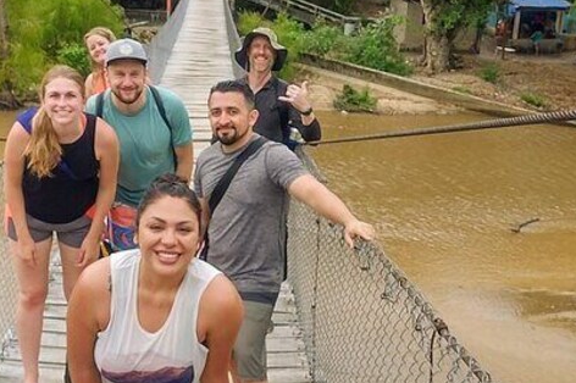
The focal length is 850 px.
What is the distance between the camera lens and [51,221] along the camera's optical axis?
2.41 meters

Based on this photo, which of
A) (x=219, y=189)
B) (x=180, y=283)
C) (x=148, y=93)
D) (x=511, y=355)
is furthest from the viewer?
(x=511, y=355)

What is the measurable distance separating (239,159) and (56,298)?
170 centimetres

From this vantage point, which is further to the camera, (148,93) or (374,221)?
(374,221)

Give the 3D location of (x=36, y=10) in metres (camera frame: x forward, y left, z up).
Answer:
(15.40, 4.61, 3.31)

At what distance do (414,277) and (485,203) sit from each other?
10.4 ft

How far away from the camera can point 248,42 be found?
3.07 m

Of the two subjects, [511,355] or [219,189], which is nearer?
[219,189]

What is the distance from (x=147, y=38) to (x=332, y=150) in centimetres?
684

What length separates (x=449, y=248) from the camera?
368 inches

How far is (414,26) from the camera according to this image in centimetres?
2037

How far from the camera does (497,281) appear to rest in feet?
27.4

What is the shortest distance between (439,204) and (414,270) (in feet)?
8.54

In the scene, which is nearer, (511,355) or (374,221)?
(511,355)

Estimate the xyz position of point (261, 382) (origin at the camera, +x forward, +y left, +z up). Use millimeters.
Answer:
(2216, 69, -506)

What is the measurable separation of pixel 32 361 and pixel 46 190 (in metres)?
0.59

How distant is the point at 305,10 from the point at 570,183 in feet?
31.4

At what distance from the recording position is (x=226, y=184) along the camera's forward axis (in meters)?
2.16

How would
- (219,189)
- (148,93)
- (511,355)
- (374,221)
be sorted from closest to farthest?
(219,189) < (148,93) < (511,355) < (374,221)

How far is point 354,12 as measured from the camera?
71.2ft

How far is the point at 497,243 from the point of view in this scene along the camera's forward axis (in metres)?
9.60

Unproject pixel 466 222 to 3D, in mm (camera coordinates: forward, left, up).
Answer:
(10320, -2147, -380)

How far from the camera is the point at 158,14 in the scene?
68.3ft
